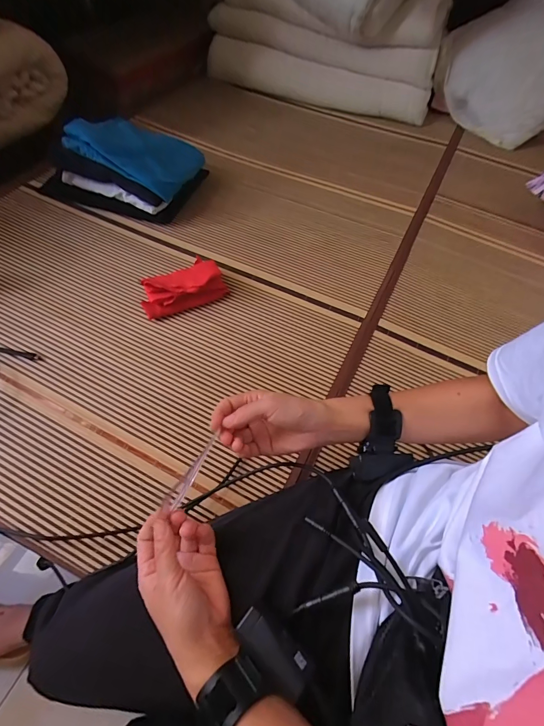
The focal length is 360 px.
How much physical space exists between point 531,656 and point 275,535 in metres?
0.240

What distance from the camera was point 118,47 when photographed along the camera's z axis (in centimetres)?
108.7

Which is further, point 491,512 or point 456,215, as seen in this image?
point 456,215

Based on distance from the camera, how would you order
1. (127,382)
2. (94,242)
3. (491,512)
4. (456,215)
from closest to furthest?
(491,512) → (127,382) → (94,242) → (456,215)

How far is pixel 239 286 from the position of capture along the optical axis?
0.724 metres

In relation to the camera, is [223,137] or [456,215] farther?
[223,137]

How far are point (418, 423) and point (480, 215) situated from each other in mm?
725

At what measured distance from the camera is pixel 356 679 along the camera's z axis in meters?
0.311

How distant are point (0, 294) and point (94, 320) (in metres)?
0.195

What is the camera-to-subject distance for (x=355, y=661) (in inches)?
12.54

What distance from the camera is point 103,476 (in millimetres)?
516

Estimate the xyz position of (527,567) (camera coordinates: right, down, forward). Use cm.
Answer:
(15.2, 12.2, 21.5)

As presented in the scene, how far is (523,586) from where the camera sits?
21.6 centimetres

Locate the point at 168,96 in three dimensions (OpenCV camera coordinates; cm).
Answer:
(-33.6, -86.2, 116.7)

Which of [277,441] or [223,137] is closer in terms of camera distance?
[277,441]

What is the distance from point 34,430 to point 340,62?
51.03 inches

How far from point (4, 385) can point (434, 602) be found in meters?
0.647

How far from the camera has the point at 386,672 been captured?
290 mm

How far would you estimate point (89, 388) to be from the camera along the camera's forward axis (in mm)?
594

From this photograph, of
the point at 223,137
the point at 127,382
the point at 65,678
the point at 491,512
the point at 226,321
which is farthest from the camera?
the point at 223,137

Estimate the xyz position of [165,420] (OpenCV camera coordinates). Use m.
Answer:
(-0.172, 0.093, 0.584)

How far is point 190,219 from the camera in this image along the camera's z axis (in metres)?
0.845

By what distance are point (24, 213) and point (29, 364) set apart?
430 millimetres
